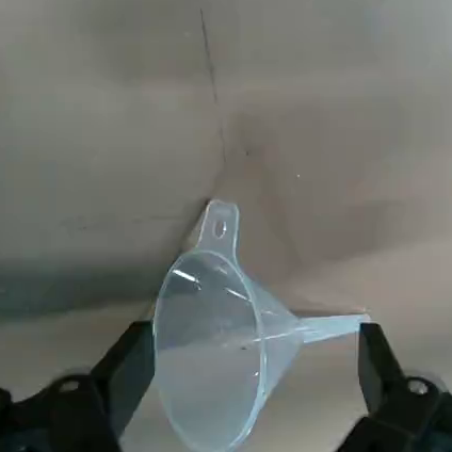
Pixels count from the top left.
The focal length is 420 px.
[INFO] gap fingertips the funnel at pixel (215, 351) (meters): 0.06
